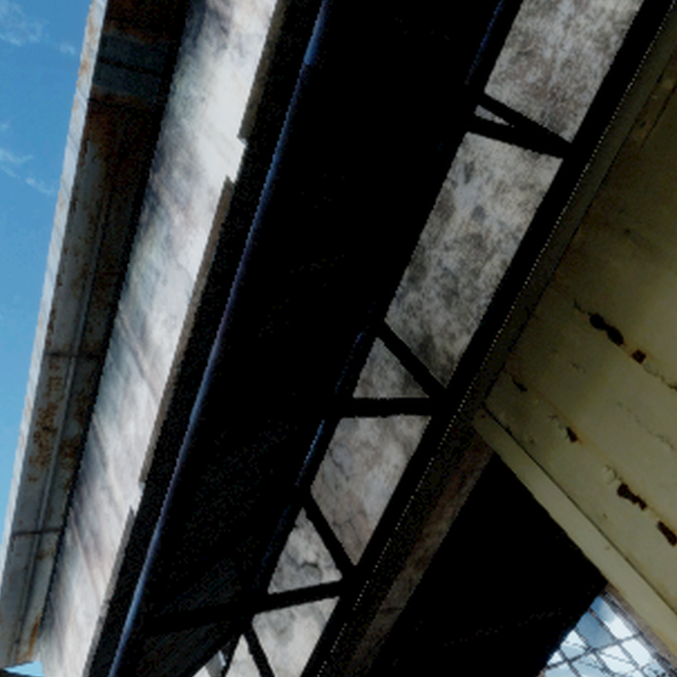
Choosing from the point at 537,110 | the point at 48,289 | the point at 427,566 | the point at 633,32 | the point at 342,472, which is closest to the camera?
the point at 633,32

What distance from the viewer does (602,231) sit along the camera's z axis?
314 cm

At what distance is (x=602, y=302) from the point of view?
3124mm

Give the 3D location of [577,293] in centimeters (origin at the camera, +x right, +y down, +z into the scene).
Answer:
(110, -20, 324)

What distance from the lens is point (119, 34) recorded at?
744 cm

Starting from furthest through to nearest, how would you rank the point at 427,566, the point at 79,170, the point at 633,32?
the point at 79,170, the point at 427,566, the point at 633,32

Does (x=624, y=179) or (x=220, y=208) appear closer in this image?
(x=624, y=179)

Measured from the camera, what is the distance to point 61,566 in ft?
35.6

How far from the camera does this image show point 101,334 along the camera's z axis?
365 inches

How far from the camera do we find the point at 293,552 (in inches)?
209

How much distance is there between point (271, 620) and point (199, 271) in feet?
10.7

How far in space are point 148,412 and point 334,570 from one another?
3.81 metres

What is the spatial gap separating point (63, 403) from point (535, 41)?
26.0 ft

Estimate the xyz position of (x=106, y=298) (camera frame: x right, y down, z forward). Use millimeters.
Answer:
(-2849, -485, 9013)

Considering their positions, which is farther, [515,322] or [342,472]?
[342,472]

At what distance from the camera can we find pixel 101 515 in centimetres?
927

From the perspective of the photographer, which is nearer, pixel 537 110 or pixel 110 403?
pixel 537 110

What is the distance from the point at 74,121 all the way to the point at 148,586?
6.11m

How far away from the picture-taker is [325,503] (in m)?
4.98

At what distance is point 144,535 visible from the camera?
339cm

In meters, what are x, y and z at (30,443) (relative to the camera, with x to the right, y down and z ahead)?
(-4.06, 1.40, 9.69)

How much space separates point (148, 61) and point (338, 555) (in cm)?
565

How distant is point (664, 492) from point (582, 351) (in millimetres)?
710
